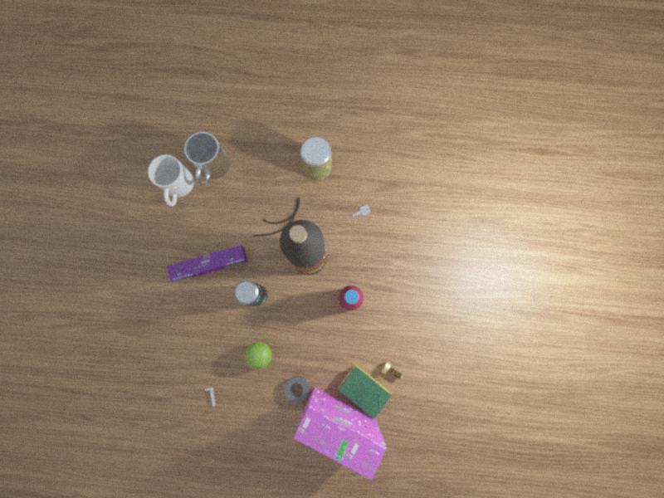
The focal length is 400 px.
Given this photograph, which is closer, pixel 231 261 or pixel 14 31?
pixel 231 261

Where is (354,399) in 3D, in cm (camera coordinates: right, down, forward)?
(5.3, 34.9, 93.3)

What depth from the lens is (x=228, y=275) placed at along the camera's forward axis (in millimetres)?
1022

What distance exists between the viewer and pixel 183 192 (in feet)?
3.399

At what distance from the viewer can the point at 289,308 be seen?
3.302ft

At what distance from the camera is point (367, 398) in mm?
933

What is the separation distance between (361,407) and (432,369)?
0.642 ft

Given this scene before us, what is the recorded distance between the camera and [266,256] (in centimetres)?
102.8

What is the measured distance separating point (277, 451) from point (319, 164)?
687 millimetres

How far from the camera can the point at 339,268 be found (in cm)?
102.1

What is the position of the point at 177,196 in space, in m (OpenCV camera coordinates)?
(-0.404, -0.137, 1.050)

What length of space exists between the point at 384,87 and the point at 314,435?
0.881m

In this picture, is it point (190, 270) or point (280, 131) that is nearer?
point (190, 270)

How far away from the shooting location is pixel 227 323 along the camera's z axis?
3.288 ft

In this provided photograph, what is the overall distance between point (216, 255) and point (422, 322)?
53.7 centimetres

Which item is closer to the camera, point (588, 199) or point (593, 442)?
point (593, 442)

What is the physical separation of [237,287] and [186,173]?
34.1cm

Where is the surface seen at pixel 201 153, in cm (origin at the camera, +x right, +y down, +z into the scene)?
(-34.4, -25.0, 105.8)

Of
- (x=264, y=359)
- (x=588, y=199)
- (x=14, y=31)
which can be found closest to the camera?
(x=264, y=359)

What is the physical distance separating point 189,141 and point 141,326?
1.553 feet

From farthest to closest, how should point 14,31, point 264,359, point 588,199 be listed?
point 14,31, point 588,199, point 264,359

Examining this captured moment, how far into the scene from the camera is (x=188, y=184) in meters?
1.035

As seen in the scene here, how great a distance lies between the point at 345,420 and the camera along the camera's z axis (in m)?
0.799
